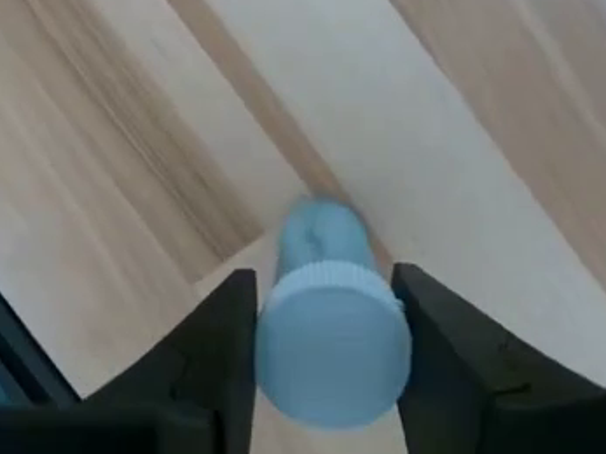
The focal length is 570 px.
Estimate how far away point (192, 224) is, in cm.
15.7
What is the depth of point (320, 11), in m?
0.14
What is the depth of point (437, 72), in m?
0.14
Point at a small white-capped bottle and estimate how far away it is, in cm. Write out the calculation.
Position in the image: (334, 337)
Edge pixels: (262, 313), (404, 313)
Size in the image = 404 - 262 = 142 px
True size ≈ 2.1 cm
Distance from the camera = focal length * true size / size in the image = 570 * 2.1 / 142 = 8.4 cm
